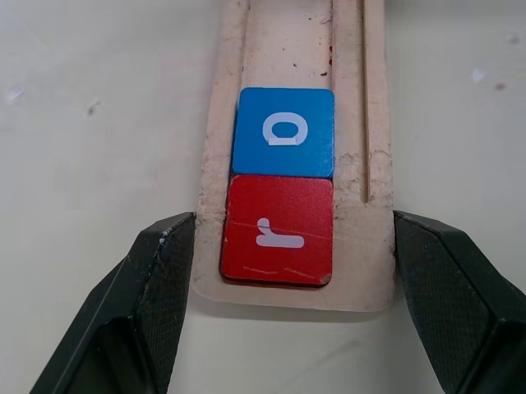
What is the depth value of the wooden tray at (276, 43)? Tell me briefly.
I'd say 117 millimeters.
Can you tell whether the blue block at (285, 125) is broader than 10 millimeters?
yes
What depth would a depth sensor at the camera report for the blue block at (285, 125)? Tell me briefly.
101 millimeters.
